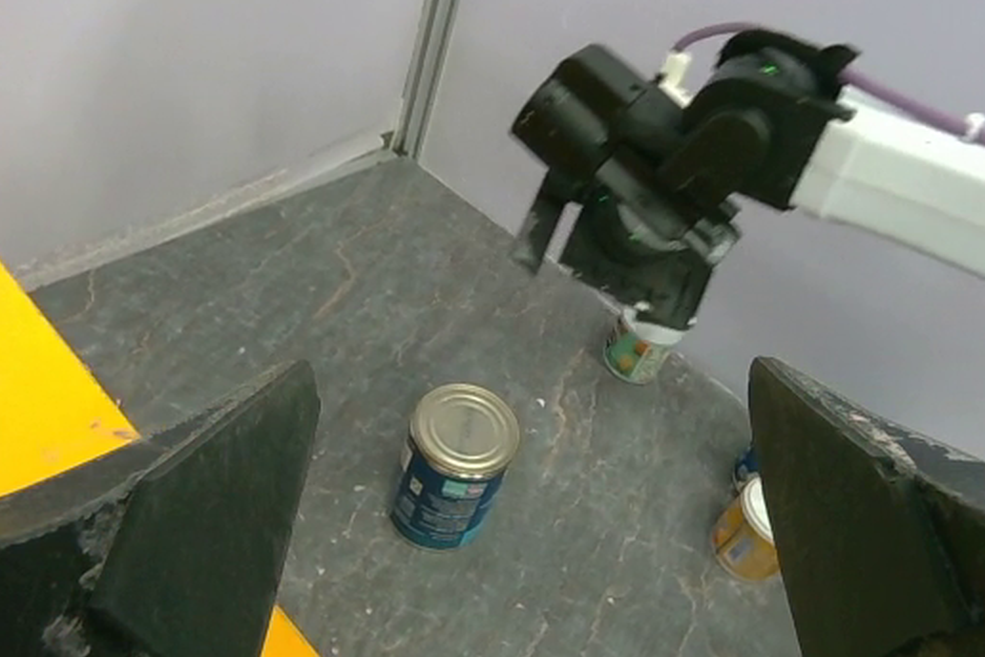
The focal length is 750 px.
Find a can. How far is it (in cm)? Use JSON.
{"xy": [462, 440], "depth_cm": 54.7}
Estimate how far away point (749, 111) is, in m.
0.346
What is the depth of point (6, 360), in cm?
22.4
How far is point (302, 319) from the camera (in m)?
0.732
